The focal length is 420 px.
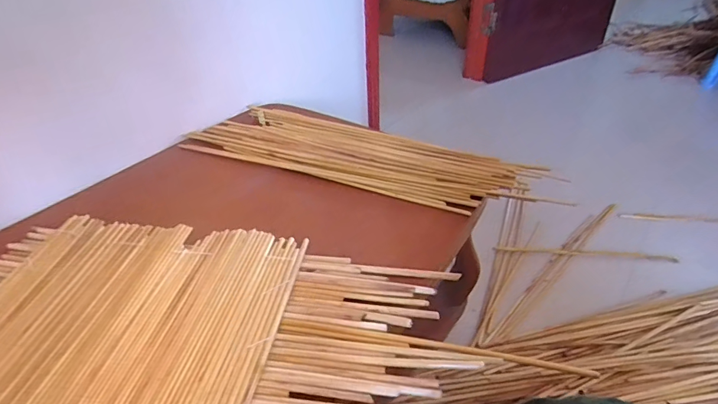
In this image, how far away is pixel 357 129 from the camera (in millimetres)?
812

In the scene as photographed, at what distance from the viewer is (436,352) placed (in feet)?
1.41

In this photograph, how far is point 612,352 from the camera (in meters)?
0.82

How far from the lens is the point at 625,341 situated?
85.0 centimetres

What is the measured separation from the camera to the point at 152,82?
37.83 inches

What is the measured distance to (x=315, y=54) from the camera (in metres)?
1.15

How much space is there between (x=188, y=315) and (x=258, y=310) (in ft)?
0.27

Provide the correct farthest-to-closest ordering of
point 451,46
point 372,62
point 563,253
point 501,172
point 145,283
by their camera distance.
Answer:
point 451,46 → point 372,62 → point 563,253 → point 501,172 → point 145,283

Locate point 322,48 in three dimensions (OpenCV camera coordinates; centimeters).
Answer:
(-10.1, -41.8, 115.3)

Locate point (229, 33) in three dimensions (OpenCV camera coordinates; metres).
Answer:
(-0.320, -0.416, 1.047)

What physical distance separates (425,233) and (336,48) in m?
0.72

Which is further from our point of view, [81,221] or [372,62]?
[372,62]

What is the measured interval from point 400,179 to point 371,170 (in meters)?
0.05

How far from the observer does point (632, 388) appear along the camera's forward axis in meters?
0.77

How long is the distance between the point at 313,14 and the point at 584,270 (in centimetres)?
96.2

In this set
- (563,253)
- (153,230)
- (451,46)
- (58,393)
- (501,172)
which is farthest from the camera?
(451,46)

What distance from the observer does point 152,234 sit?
589mm

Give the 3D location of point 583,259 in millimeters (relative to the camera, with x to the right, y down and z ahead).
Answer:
(563, 145, 1063)

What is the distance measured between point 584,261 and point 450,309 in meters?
0.46

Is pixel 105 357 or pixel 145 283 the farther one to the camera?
pixel 145 283

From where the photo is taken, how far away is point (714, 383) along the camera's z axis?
0.76m

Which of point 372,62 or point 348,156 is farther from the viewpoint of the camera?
point 372,62

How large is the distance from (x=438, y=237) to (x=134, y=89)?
74.7 cm
